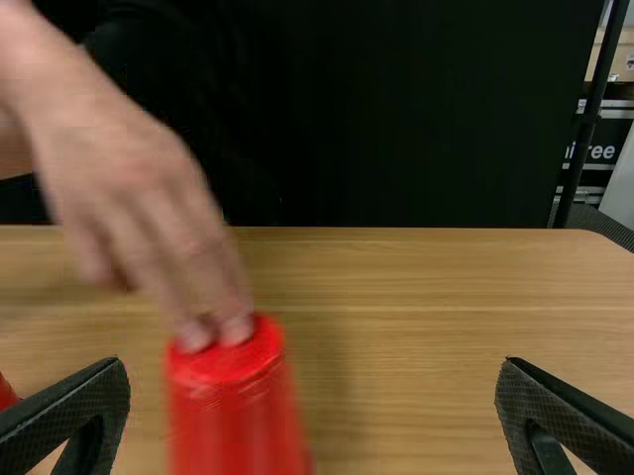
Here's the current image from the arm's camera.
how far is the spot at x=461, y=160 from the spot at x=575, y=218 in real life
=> About 1398 mm
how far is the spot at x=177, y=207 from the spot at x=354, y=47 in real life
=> About 570 mm
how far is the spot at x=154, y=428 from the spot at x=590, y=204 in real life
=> About 2409 mm
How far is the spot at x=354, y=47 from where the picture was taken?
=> About 662 mm
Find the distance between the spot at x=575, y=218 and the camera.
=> About 1802 mm
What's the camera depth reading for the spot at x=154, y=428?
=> About 287 mm
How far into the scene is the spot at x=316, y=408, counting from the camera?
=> About 305 mm
